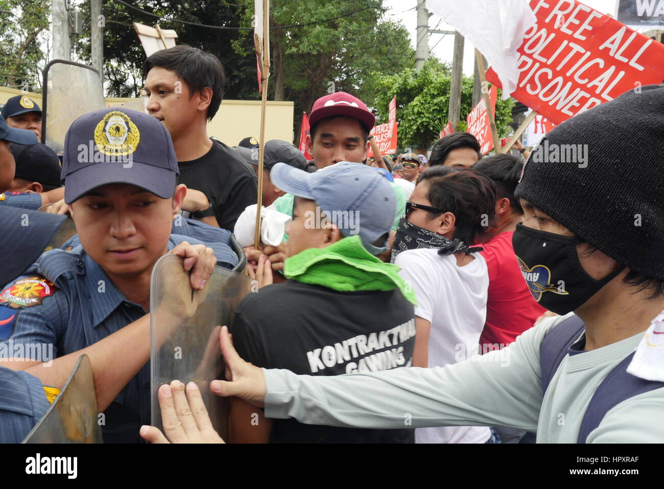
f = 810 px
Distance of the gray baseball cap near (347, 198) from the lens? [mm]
1450mm.
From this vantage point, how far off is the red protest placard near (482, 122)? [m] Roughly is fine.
3.95m.
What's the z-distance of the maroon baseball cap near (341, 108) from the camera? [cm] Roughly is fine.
228cm.
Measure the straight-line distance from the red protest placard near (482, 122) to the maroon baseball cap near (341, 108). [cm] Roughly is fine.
182cm.
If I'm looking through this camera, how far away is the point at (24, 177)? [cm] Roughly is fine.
210cm.
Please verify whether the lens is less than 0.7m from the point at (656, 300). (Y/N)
N.
